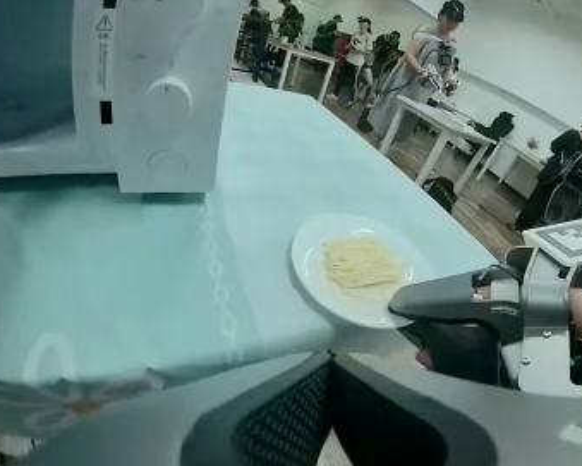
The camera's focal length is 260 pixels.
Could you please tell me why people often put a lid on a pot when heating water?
A lid keeps heat in, so the water boils sooner.
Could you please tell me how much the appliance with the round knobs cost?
Sorry, I can't tell its price.
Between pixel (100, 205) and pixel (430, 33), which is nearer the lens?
pixel (100, 205)
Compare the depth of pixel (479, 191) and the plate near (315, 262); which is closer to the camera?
the plate near (315, 262)
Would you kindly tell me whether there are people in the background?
Yes, there are several people in the background.
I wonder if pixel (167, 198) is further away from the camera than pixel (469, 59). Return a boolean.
false
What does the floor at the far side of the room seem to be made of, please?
The floor seems to be made of wood or a wood-look material.
